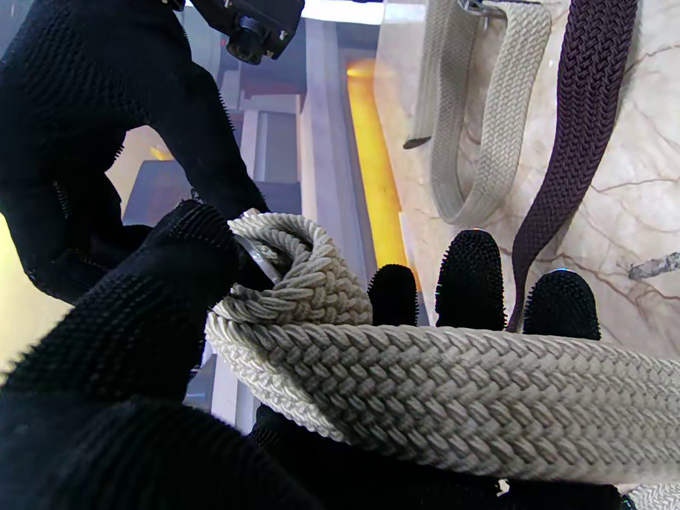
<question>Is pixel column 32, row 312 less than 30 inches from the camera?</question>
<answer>Yep</answer>
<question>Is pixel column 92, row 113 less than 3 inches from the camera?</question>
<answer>Nope</answer>
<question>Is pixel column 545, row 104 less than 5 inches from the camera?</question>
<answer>Nope</answer>
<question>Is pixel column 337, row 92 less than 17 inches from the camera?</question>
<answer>Nope</answer>
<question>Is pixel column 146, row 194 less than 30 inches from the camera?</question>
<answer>Yep</answer>
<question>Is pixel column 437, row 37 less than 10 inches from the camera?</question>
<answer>Nope</answer>
